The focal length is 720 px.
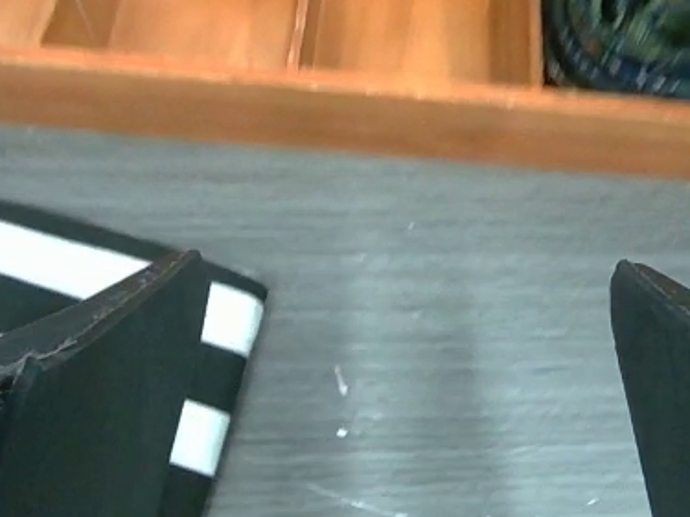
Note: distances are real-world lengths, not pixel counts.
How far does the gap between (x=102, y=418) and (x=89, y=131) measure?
204 mm

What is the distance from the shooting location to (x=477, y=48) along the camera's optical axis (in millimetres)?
298

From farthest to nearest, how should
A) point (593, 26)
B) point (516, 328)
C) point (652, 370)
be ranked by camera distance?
point (516, 328) > point (593, 26) > point (652, 370)

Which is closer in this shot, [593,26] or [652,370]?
[652,370]

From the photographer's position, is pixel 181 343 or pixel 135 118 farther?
pixel 135 118

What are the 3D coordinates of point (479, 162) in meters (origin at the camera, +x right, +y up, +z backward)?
(0.054, 0.038, -0.283)

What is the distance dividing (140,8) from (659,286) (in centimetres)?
25.4

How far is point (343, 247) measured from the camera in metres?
0.27

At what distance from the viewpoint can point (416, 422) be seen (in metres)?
0.25

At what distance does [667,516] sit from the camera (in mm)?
117

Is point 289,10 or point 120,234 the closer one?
point 120,234

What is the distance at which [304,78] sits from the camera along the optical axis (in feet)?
0.79

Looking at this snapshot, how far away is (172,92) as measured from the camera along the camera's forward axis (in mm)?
254

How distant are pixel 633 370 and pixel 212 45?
226mm

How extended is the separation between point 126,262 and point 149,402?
143 mm

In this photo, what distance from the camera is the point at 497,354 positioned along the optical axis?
260 millimetres

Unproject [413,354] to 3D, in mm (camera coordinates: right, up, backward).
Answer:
(25, -34, -260)

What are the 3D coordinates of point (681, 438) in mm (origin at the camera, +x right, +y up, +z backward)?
(52, -28, -109)

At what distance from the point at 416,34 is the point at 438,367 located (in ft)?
0.46

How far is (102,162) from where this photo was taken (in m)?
0.28

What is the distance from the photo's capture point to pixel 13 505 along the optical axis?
86 millimetres

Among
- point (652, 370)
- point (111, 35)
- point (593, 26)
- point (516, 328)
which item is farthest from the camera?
point (111, 35)

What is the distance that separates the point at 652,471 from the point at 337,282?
0.519 ft
